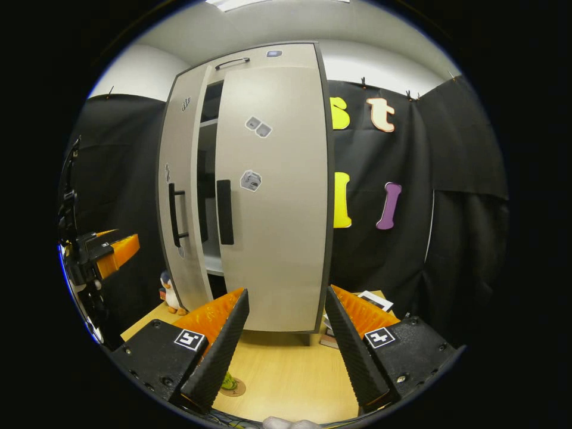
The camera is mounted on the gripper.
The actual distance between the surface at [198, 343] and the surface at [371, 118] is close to 1215 mm.
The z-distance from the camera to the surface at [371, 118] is 830 mm.
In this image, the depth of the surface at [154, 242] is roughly 775 mm.
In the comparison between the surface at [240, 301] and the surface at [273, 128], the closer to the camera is the surface at [240, 301].
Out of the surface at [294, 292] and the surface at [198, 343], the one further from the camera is the surface at [294, 292].
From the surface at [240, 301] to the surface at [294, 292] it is 343 mm.
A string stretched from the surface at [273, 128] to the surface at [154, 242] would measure 889 mm.
